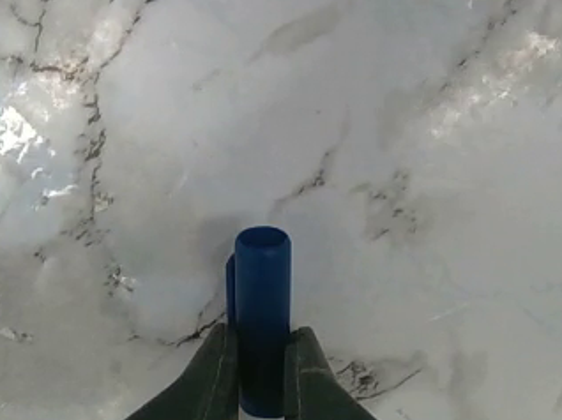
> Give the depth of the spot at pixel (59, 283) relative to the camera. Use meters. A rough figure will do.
0.15 meters.
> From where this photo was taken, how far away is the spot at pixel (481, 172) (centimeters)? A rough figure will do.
15 centimeters.
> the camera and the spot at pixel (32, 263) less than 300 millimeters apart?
Yes.
